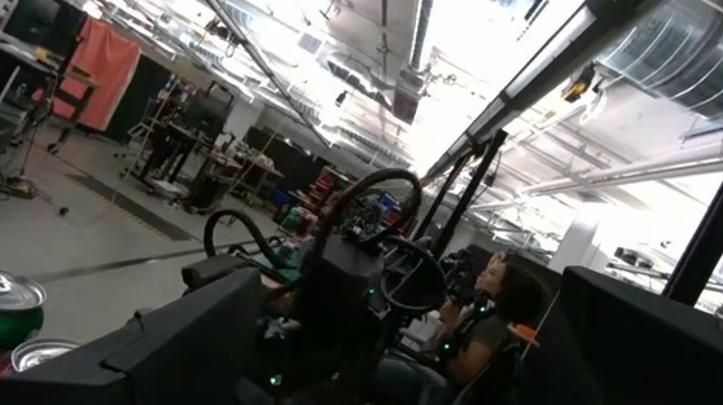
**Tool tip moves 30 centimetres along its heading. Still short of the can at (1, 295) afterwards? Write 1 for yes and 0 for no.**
0

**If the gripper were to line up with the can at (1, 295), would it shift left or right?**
Going by the photo, left.

